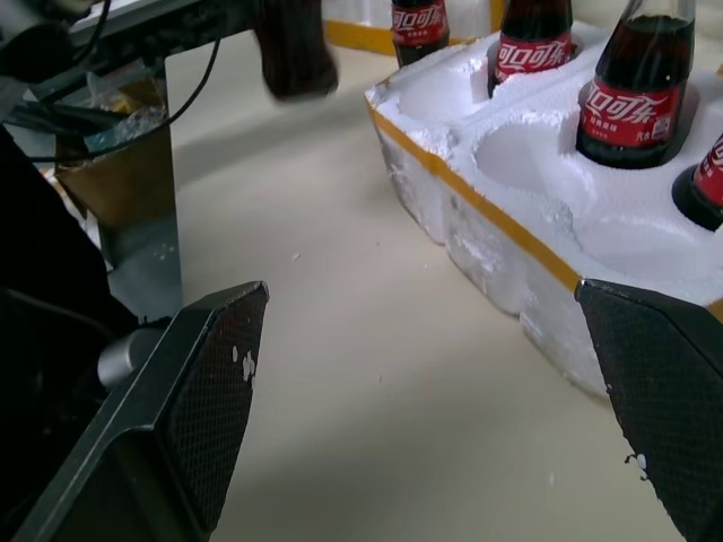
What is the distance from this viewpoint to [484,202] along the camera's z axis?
0.788ft

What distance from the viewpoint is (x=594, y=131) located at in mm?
270

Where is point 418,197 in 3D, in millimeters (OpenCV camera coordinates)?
(46, -54, 327)

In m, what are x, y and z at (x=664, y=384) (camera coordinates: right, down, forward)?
(0.049, 0.018, 0.070)

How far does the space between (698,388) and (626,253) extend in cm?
19.4

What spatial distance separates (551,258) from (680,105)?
13.2 centimetres

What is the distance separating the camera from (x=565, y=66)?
30.1 centimetres

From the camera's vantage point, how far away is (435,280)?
1.092 ft

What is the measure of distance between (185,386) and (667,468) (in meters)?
0.074

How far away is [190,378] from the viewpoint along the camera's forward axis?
0.064 m

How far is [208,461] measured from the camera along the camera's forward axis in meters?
0.068

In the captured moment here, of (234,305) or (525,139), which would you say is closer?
(234,305)

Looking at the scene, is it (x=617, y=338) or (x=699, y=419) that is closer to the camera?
(x=699, y=419)

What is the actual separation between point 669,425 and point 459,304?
24.7 centimetres

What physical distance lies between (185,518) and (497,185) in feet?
0.725

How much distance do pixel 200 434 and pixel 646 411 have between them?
0.073 m

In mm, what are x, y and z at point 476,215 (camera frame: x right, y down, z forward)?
(69, -32, 256)

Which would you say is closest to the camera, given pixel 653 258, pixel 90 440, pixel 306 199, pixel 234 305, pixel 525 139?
pixel 90 440

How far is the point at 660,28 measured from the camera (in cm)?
22.6

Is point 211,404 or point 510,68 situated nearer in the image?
point 211,404

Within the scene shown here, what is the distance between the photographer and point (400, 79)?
331 mm

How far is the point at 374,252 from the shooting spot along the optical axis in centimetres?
36.5

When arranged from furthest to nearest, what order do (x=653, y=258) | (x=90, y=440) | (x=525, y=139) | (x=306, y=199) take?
(x=306, y=199)
(x=525, y=139)
(x=653, y=258)
(x=90, y=440)
